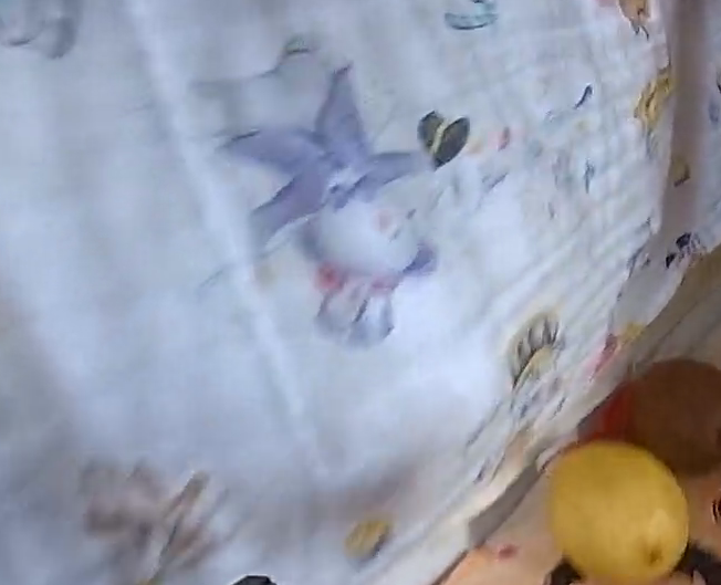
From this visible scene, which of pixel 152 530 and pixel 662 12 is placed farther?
pixel 662 12

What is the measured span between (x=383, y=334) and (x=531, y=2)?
115 mm

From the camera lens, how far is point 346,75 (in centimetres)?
19.6

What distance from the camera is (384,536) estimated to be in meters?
0.22

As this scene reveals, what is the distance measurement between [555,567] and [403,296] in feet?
0.57

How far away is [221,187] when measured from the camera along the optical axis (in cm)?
17.8

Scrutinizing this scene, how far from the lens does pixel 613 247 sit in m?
0.30

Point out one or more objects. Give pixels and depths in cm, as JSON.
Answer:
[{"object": "lemon", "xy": [618, 513], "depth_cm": 28.8}]

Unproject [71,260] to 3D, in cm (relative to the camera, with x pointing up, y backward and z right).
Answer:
(0.7, -15.9, -5.9)

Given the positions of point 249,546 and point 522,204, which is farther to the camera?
point 522,204

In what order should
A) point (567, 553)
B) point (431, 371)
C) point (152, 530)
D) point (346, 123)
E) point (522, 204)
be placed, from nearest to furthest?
point (152, 530) → point (346, 123) → point (431, 371) → point (522, 204) → point (567, 553)

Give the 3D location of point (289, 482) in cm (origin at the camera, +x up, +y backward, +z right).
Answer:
(-4.4, -19.1, -1.8)

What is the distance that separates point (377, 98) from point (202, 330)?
72 mm

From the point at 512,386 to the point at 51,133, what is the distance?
0.15 metres

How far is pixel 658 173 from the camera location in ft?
1.08

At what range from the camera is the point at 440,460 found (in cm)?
22.3

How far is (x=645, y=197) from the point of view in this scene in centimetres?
31.7

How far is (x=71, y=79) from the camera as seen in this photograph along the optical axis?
0.512ft
